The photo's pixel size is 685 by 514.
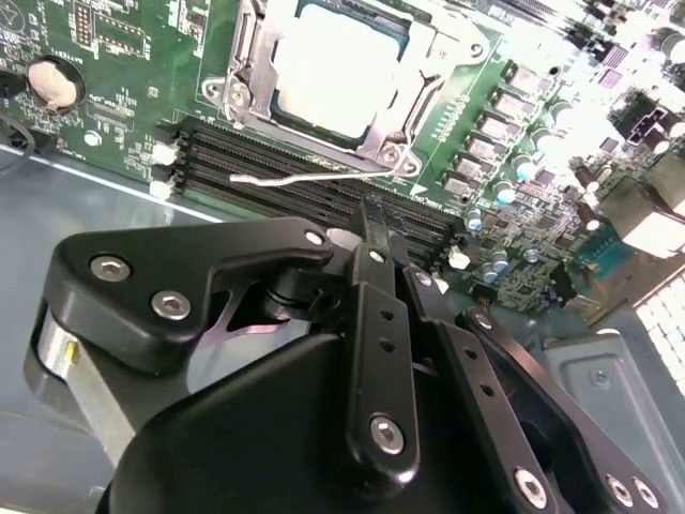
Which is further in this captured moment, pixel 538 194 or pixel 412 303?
pixel 538 194

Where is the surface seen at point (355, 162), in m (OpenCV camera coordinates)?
(0.007, -0.043, 0.197)

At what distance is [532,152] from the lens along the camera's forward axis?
0.186 m

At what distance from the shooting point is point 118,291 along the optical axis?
0.226 feet

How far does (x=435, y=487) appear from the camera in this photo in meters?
0.066

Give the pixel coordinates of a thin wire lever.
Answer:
[311,177]

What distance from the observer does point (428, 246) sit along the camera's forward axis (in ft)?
0.725

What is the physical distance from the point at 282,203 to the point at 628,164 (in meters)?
0.161

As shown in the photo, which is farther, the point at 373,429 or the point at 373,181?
the point at 373,181

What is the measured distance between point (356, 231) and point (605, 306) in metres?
0.145

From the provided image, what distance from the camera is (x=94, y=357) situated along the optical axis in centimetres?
6.8

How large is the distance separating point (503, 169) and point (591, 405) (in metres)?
0.107

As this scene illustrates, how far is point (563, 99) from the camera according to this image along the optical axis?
17.1 centimetres

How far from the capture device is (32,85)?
0.183 m

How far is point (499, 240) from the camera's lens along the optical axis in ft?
0.725

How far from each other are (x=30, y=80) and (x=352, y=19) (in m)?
0.142

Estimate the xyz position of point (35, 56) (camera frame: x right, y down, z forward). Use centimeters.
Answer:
(-13.1, -8.5, 18.1)

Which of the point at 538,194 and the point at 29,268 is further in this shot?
the point at 538,194
